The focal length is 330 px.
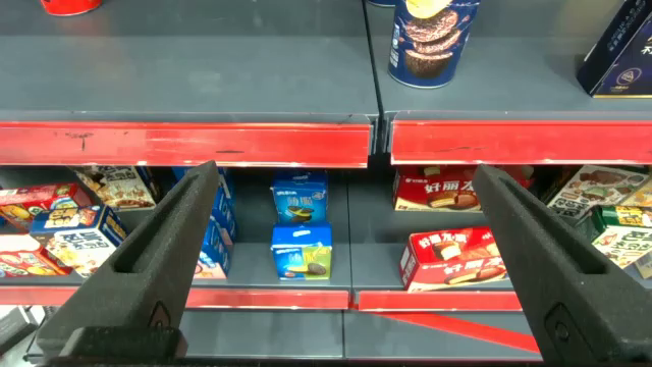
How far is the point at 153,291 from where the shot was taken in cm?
7.4

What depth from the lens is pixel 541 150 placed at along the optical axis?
1.050 ft

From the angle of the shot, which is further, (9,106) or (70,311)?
(9,106)

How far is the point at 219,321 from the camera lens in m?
0.834

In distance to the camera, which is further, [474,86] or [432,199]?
[432,199]

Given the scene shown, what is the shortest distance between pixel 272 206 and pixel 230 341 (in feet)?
1.251

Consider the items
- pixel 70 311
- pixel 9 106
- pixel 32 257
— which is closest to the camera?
pixel 70 311

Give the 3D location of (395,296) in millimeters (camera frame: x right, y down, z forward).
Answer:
(128, 208, 610)

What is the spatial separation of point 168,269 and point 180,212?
0.017 meters

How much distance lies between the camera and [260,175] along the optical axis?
0.749 meters

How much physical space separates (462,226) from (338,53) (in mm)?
461

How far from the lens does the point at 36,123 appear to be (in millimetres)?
300

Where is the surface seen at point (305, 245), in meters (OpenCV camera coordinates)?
(-0.034, 0.100, 0.536)

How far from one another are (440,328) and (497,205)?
0.880 m

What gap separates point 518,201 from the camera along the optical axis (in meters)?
0.102

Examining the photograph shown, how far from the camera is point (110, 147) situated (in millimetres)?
309

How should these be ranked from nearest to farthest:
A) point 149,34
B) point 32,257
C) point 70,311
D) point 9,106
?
point 70,311 → point 9,106 → point 149,34 → point 32,257

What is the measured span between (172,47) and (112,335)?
1.277 feet

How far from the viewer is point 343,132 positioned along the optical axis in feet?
1.034

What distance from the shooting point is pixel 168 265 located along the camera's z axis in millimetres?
82

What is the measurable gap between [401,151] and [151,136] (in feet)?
0.777

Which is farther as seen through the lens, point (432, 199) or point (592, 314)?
point (432, 199)

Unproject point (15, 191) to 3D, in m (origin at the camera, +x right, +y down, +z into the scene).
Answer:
(-0.575, 0.016, 0.610)
